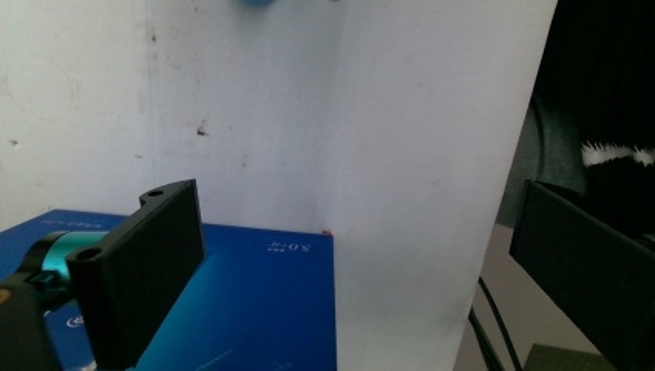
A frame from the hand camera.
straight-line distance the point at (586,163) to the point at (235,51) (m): 0.37
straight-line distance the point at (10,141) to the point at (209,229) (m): 0.18
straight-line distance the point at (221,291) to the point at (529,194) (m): 0.18
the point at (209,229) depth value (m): 0.29
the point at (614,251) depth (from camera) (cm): 7
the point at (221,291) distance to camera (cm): 21
